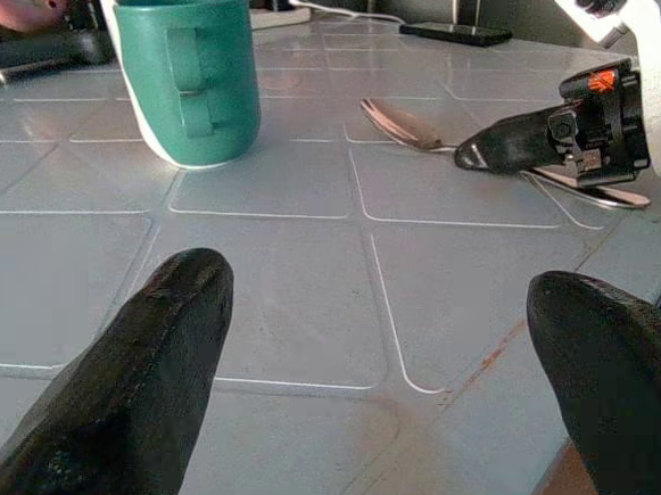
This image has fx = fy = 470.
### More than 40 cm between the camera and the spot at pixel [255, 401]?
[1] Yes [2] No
[2]

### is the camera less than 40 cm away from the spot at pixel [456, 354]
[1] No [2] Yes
[2]

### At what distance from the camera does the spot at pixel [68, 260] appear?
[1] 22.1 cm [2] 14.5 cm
[1]

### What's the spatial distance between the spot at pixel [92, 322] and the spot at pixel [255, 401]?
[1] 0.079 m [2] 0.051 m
[1]

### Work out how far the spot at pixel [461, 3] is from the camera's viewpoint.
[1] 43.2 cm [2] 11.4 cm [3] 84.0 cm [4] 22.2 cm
[3]

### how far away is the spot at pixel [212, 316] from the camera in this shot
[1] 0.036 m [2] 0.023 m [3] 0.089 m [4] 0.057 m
[3]

